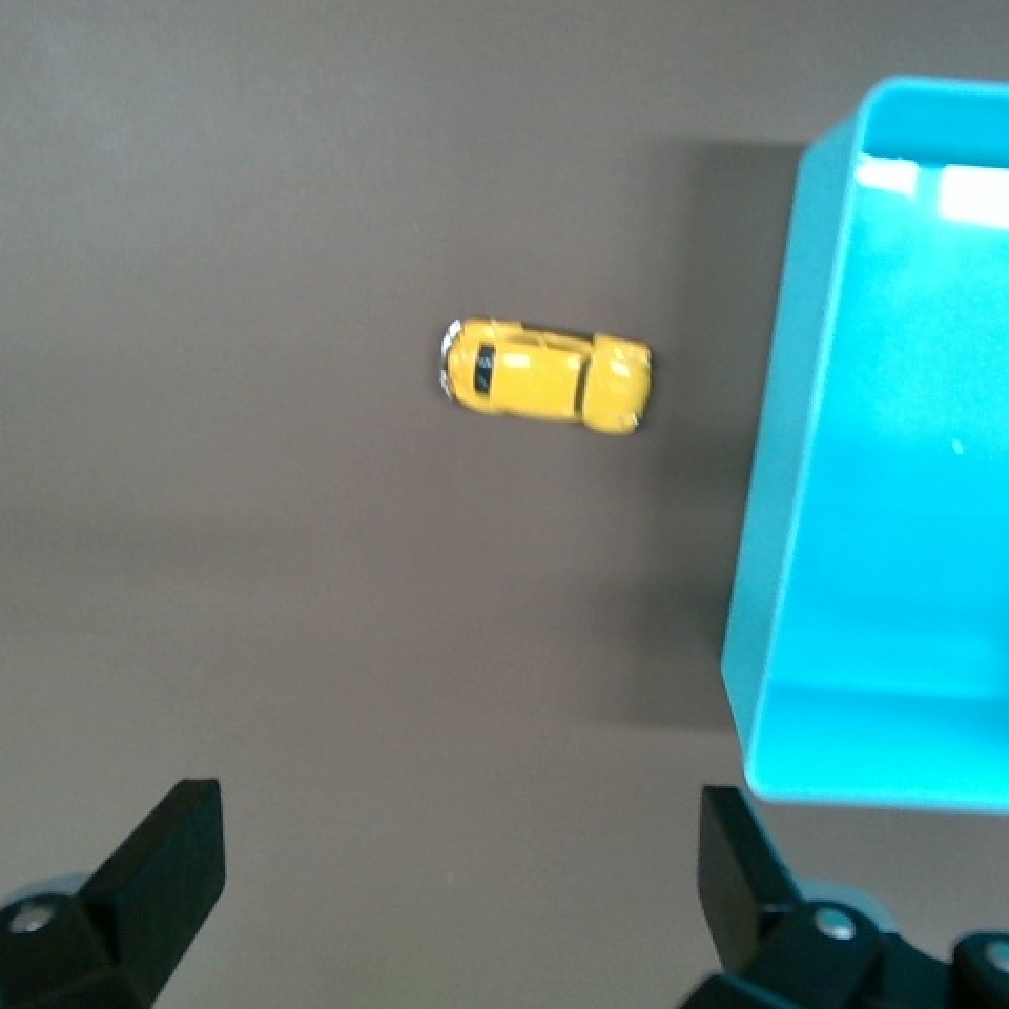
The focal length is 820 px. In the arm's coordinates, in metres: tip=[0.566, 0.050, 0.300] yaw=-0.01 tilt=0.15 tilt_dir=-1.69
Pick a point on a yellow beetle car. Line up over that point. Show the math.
Yellow beetle car: pixel (520, 368)
Going straight down, the gripper lands at: (506, 468)
Error right in the picture ≈ 0.009 m
Error up in the picture ≈ 0.060 m
Picture right, in the arm's axes = (cos(yaw), sin(yaw)) = (cos(-0.01), sin(-0.01)) = (1.000, -0.010)
Picture up, in the arm's axes = (-sin(yaw), cos(yaw)) = (0.010, 1.000)
Move = error right · picture right + error up · picture up = 0.009 · (1.000, -0.010) + 0.060 · (0.010, 1.000) = (0.010, 0.060) m
Goal = tip + move = (0.566, 0.050) + (0.010, 0.060) = (0.576, 0.110) m
Length of the move = √(0.010² + 0.060²) = 0.061 m
Lined up before moving (within 0.02 m)? 0.061 ≥ 0.02, so no
